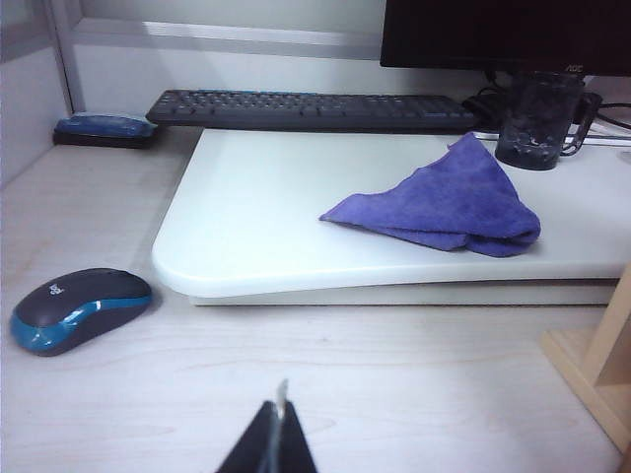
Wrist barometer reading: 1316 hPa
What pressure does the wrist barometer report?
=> 1316 hPa
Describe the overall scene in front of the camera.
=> The view shows a pale desk with a white raised platform on it, and a crumpled cloth lies on the platform. A black keyboard, a dark mug and part of a monitor are toward the back, while a black and blue computer mouse sits at the left. The dark tip of the gripper shows at the bottom edge.
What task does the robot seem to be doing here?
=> It may be tidying the desk or handling the cloth, though the photo alone doesn't make the task certain.
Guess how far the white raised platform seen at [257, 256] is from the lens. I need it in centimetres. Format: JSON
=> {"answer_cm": 33.9}
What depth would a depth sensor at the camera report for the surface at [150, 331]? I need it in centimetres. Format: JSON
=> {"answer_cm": 33.8}
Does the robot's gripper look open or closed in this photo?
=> The gripper looks closed, with its dark tips close together at the bottom of the view.
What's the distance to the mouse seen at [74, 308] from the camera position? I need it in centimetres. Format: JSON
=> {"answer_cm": 31.0}
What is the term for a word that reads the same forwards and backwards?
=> A palindrome
